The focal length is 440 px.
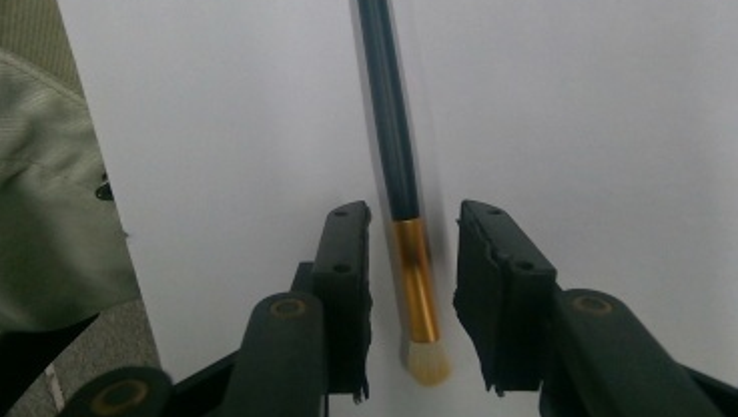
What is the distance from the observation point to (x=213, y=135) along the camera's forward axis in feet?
0.39

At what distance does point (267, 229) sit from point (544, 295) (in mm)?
79

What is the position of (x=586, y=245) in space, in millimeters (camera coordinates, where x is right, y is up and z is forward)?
(60, -10, 119)

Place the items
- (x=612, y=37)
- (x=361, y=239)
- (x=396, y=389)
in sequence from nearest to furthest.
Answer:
1. (x=361, y=239)
2. (x=612, y=37)
3. (x=396, y=389)

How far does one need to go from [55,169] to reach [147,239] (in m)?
0.08

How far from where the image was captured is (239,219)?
0.405 feet

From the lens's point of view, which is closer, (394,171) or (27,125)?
(394,171)

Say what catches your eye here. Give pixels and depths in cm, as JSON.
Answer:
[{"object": "brush", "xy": [400, 181], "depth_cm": 11.6}]

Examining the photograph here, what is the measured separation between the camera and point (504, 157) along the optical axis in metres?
0.12

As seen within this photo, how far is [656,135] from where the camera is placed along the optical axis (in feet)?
0.37

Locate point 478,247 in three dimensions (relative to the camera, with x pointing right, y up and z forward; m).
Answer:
(0.020, -0.007, 0.081)

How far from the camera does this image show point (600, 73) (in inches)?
4.38

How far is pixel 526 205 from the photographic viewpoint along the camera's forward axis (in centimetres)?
11.8

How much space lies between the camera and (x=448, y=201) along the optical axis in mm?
119

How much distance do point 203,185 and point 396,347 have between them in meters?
0.07

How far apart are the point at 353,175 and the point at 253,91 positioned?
0.115ft

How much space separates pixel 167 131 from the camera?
0.394ft
